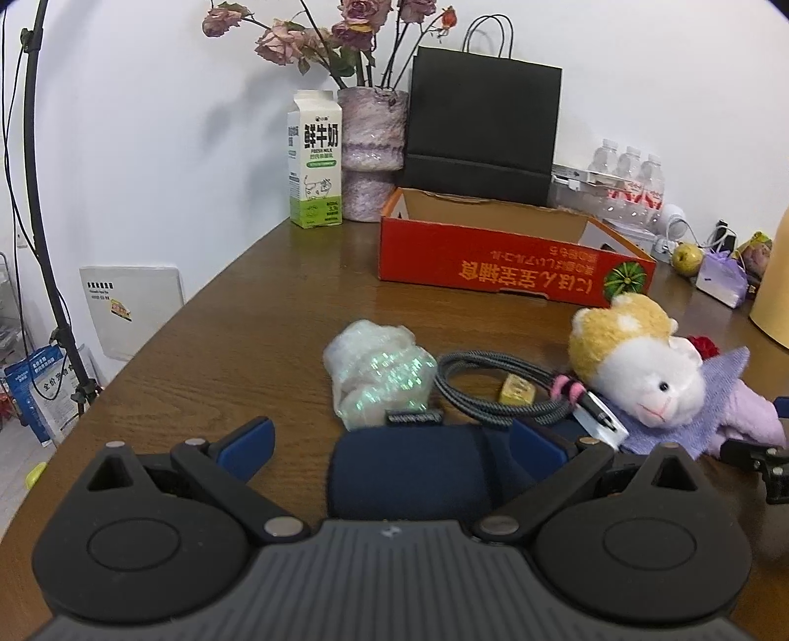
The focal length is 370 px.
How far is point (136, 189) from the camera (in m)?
0.710
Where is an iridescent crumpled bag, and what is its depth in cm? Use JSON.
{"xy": [377, 370], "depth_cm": 19.1}
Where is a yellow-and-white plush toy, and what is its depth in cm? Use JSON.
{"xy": [636, 355], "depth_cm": 20.1}
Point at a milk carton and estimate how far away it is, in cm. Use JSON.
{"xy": [316, 163], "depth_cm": 53.3}
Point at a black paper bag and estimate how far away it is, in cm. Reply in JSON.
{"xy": [481, 128], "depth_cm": 53.8}
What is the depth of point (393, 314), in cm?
33.7
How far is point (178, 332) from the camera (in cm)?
29.0
